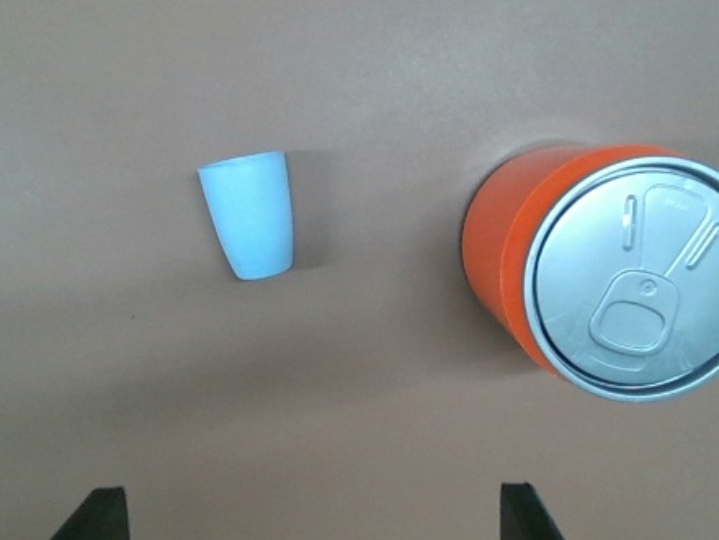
hand-cam up/down offset from the gripper axis to the orange can near column 616, row 270 (inches)	1.0 up
hand-cam up/down offset from the gripper axis to the cup near column 249, row 216 (inches)	2.2 up
lateral gap from the fingertips to the cup near column 249, row 216 (inches)	3.1 to the left
the orange can near column 616, row 270 side relative to gripper (left/right)	right
